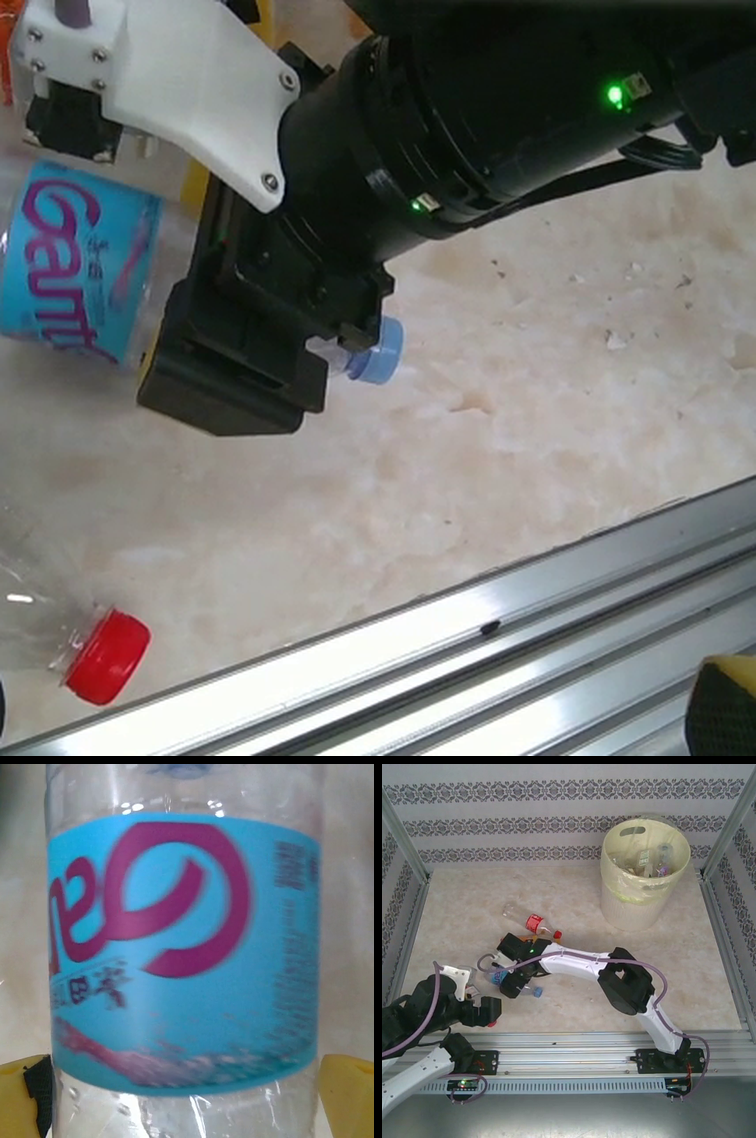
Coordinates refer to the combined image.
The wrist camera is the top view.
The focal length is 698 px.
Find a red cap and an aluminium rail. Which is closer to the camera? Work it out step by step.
Red cap: at (108, 654), depth ≈ 24.7 cm
Aluminium rail: at (525, 619), depth ≈ 35.0 cm
Depths: 24.7 < 35.0
Answer: red cap
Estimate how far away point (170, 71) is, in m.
0.183
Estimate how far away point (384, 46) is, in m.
0.175
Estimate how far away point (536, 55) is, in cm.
15.4
